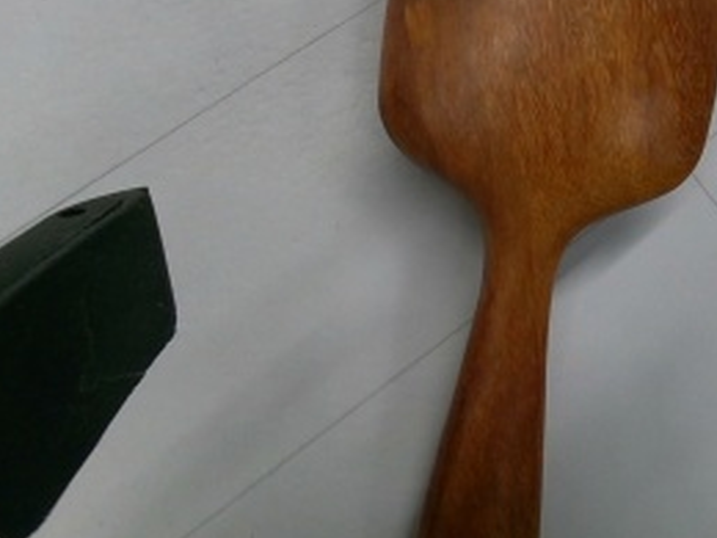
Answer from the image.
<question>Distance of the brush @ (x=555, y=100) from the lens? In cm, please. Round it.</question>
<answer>About 13 cm.</answer>
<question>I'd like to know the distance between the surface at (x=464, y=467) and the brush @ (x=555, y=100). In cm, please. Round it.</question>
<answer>~9 cm</answer>
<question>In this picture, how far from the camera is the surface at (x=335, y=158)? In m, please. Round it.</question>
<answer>That's 0.17 m.</answer>
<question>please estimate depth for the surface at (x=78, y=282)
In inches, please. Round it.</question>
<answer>Depth: 3 in.</answer>
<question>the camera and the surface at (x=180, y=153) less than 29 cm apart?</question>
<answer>yes</answer>
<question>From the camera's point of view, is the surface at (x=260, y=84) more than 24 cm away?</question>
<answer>no</answer>
